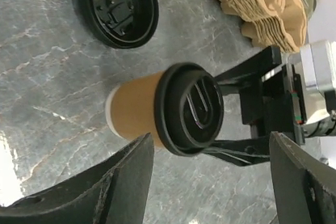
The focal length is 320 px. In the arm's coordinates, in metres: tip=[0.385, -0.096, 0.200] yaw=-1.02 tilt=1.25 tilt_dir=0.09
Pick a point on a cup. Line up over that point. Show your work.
Cup: at (137, 110)
Going straight down, the gripper lands at: (28, 140)
Offset right in the picture ≈ 0.066 m
Offset up in the picture ≈ 0.027 m
Picture right, in the arm's axes = (cos(yaw), sin(yaw)) = (cos(-1.02), sin(-1.02)) = (0.523, -0.852)
Picture up, in the arm's axes = (-sin(yaw), cos(yaw)) = (0.852, 0.523)
Move = offset right × picture right + offset up × picture up = 0.066 × (0.523, -0.852) + 0.027 × (0.852, 0.523) = (0.058, -0.042) m
Target = tip + move = (0.385, -0.096) + (0.058, -0.042) = (0.443, -0.138) m
Length of the move = √(0.058² + (-0.042)²) = 0.072 m
Lined up before the move (within 0.02 m)? 0.072 ≥ 0.02, so no
